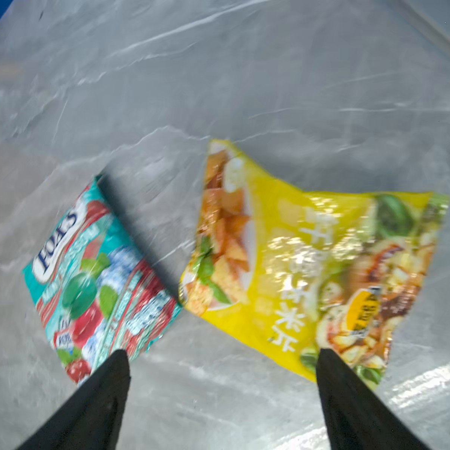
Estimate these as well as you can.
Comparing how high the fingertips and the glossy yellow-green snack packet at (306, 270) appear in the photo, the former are lower.
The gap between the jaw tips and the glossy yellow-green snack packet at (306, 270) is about 6.8 cm.
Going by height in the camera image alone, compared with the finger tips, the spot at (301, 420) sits lower.
